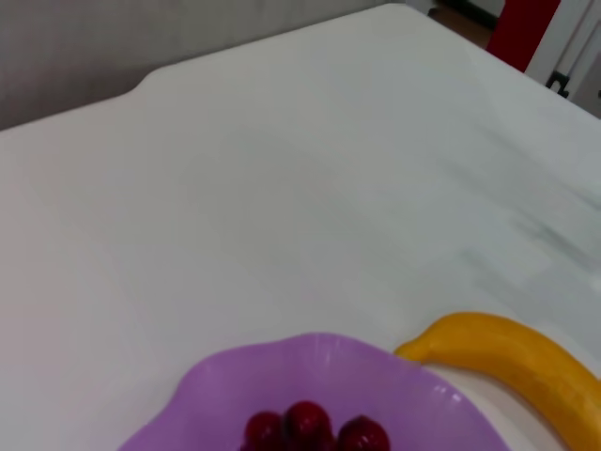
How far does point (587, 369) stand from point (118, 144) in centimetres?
40.8

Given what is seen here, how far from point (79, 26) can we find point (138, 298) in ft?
0.874

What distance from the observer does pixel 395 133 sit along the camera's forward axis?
57.5 cm

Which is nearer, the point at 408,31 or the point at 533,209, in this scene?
the point at 533,209

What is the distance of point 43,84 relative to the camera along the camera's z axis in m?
0.523

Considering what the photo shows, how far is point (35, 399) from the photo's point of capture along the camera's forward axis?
33.3cm

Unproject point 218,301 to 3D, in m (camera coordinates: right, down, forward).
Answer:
(-0.053, 0.051, 0.400)

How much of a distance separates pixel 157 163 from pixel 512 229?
31.1cm

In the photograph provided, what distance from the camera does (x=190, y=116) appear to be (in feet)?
1.784

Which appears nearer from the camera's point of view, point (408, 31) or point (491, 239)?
point (491, 239)

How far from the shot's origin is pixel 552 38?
36.34 inches

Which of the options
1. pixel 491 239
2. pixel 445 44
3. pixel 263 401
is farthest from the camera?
pixel 445 44

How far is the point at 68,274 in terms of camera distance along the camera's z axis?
397 millimetres

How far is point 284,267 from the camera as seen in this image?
431mm

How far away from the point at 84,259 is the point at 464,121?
407mm

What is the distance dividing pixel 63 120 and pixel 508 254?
399 mm

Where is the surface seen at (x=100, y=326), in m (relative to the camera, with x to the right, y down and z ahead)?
(-0.125, 0.064, 0.373)

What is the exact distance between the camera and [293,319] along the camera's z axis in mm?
398

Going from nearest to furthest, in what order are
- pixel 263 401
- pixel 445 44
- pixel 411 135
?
pixel 263 401, pixel 411 135, pixel 445 44

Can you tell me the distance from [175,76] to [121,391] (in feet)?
1.140

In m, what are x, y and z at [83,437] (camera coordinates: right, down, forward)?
(-0.118, 0.117, 0.323)

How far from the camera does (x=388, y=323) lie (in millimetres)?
408
